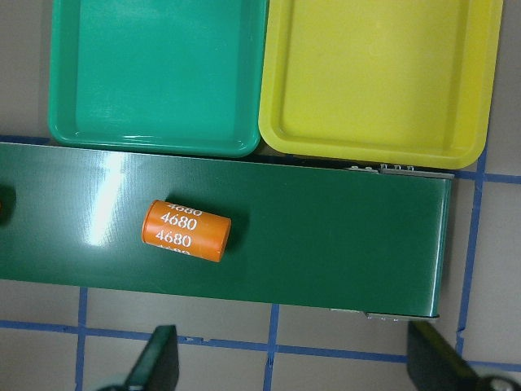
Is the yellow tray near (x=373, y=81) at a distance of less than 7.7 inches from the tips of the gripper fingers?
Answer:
no
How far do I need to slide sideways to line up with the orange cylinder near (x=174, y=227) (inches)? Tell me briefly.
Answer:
Close to 4.0 inches left.
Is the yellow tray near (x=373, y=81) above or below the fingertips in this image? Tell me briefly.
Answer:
In the image, the yellow tray near (x=373, y=81) is above the fingertips.
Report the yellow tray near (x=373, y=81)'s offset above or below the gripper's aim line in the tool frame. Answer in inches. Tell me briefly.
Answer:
Move 6.4 inches up.
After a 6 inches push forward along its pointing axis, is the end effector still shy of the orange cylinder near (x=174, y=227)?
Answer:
yes
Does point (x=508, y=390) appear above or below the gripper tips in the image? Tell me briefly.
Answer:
Point (x=508, y=390) appears below the gripper tips in the image.
